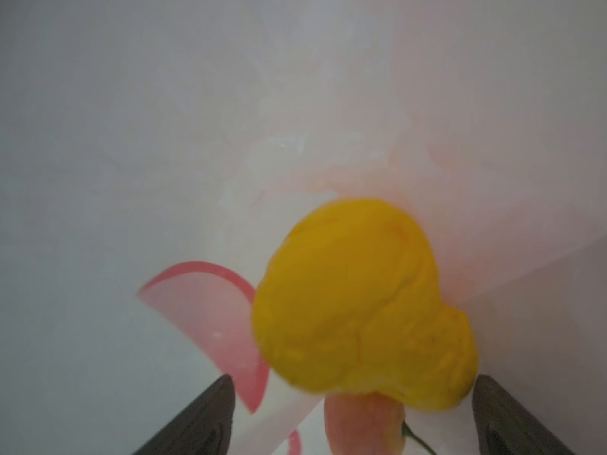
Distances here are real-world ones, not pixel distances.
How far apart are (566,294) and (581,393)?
0.03 meters

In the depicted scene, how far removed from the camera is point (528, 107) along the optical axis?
8.3cm

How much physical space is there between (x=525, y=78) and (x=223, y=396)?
14.8 cm

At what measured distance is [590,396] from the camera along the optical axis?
0.07m

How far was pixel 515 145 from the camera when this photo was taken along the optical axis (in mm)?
85

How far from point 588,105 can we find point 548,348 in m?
0.07

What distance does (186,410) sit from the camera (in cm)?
8.0

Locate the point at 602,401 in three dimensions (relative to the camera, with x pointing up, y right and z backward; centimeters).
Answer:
(-4.8, 8.8, -6.6)

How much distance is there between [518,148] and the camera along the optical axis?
0.08 m

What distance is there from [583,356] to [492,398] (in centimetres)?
3.0

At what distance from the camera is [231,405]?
0.09 m

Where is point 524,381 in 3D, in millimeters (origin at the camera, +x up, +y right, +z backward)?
(-50, 77, -81)

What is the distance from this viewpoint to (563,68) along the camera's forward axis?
2.97 inches

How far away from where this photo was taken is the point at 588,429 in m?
0.07

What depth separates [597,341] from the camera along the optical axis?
0.07 metres

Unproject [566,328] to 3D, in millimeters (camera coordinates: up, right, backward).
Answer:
(-30, 83, -72)

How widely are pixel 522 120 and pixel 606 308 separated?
6.2 centimetres
